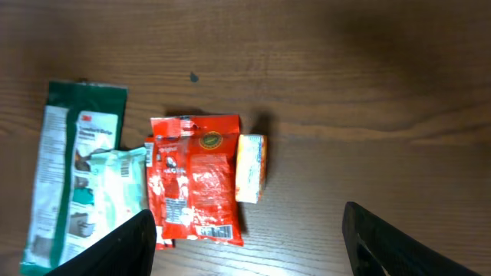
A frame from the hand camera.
[request] Suppose the picture is spun 180°: on which side of the packet at pixel column 84, row 108 does the red snack pouch at pixel column 196, row 139 land, left or right?
[reply] Left
[request] If this photo were mirrored horizontally, on which side of the gripper would the packet at pixel column 84, row 108 appear, left or right?
[reply] Right
[request] If a plan requires the red snack pouch at pixel column 196, row 139 to be right of the gripper in the camera view, is that requirement met?
[reply] No
